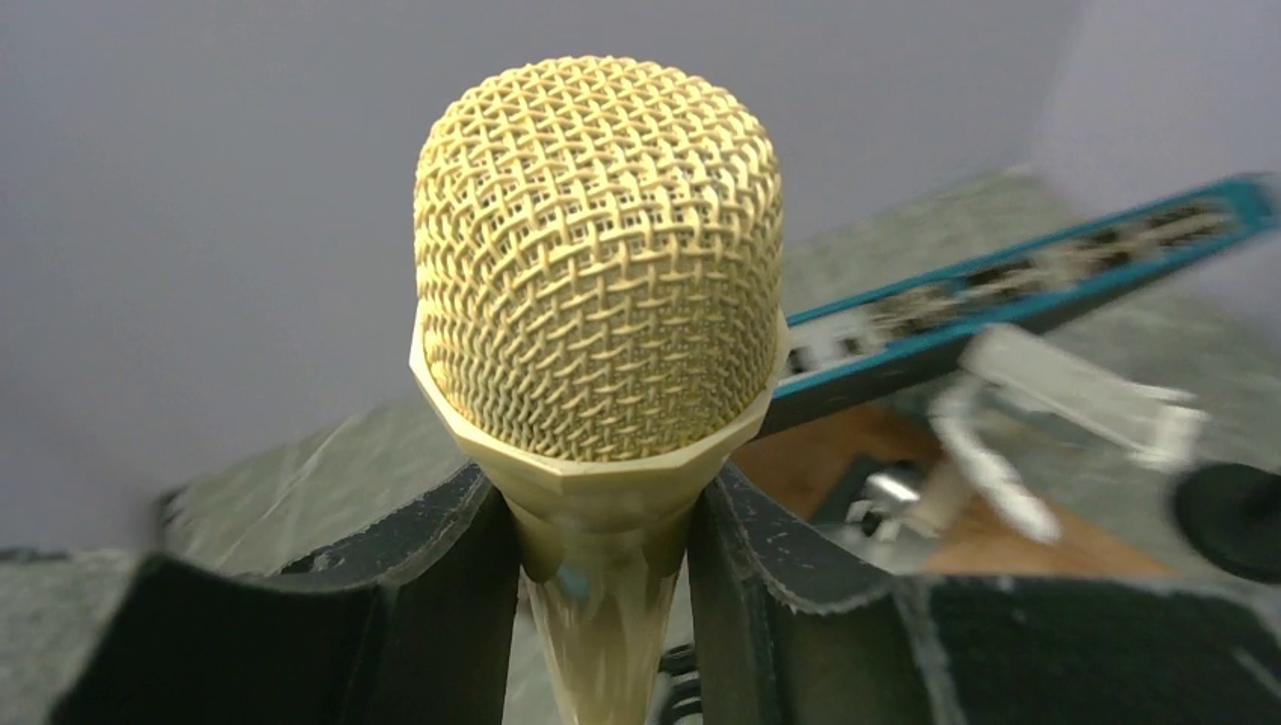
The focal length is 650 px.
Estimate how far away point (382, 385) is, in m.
0.74
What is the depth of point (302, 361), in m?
0.68
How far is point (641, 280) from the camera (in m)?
0.07
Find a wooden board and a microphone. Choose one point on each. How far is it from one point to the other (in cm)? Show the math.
Wooden board: pixel (793, 461), depth ≈ 63.5 cm
Microphone: pixel (598, 355), depth ≈ 7.6 cm
Offset in the image plane ≈ 18.2 cm
Depth offset = 63.5 − 7.6 = 55.9 cm
Straight-line distance = √(offset in the image plane² + depth offset²) = √(18.2² + 55.9²) = 58.8 cm
